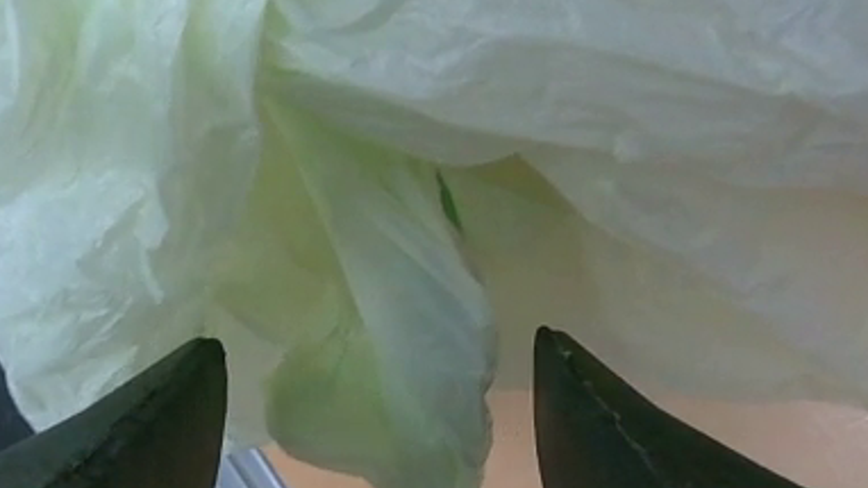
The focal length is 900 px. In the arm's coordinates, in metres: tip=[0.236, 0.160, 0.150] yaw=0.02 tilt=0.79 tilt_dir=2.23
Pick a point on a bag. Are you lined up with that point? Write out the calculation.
Bag: at (680, 26)
Spot straight below the gripper: (377, 353)
Gap right in the picture ≈ 0.049 m
Gap up in the picture ≈ 0.054 m
Picture right, in the arm's axes = (cos(yaw), sin(yaw)) = (cos(0.02), sin(0.02)) = (1.000, 0.020)
Picture up, in the arm's axes = (-sin(yaw), cos(yaw)) = (-0.020, 1.000)
Move = gap right * picture right + gap up * picture up = 0.049 * (1.000, 0.020) + 0.054 * (-0.020, 1.000) = (0.048, 0.055) m
New position = tip + move = (0.236, 0.160) + (0.048, 0.055) = (0.284, 0.215) m
Length of the move = sqrt(0.048^2 + 0.055^2) = 0.073 m
Lined up (within 0.02 m)? 0.073 >= 0.02, so no
